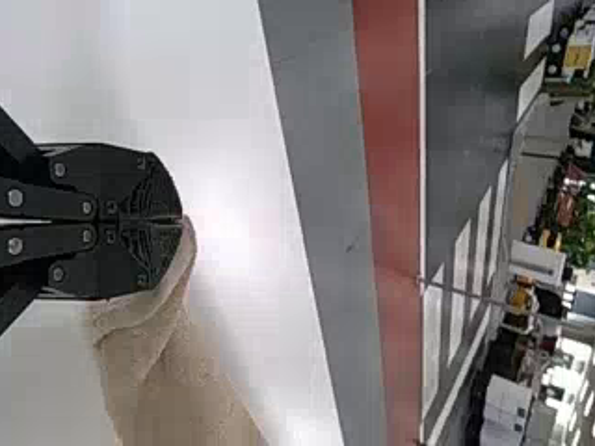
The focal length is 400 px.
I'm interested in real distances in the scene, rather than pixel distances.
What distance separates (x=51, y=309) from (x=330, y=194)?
1857mm

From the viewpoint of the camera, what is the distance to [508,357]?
324.11 inches

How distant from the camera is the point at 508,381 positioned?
7.49 m

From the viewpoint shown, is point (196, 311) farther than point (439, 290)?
No

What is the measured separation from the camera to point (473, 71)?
377.6 cm

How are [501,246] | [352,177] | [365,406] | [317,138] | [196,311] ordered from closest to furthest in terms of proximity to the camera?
[196,311]
[317,138]
[352,177]
[365,406]
[501,246]

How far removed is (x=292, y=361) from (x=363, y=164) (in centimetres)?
183.9

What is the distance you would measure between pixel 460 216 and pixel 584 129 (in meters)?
6.37

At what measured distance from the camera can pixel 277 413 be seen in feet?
2.31

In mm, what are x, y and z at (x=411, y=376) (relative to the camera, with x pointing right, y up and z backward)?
(1210, -1619, -4188)

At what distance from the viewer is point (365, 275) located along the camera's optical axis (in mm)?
2748

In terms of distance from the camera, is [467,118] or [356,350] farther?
[467,118]

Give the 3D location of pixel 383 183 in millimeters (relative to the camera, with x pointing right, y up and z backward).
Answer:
(583, 269, -2681)

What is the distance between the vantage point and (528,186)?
305.62 inches

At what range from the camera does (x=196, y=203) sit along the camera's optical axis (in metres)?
0.47

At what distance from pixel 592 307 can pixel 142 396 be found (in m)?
13.14

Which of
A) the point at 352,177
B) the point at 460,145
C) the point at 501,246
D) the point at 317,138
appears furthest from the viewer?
the point at 501,246

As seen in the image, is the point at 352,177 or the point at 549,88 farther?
the point at 549,88

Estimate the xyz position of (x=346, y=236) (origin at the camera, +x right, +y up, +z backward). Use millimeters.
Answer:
(300, -84, -2422)

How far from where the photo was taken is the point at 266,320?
625mm

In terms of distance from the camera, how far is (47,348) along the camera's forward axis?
0.37 meters

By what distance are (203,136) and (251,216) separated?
134 millimetres

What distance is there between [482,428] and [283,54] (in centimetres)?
858.9
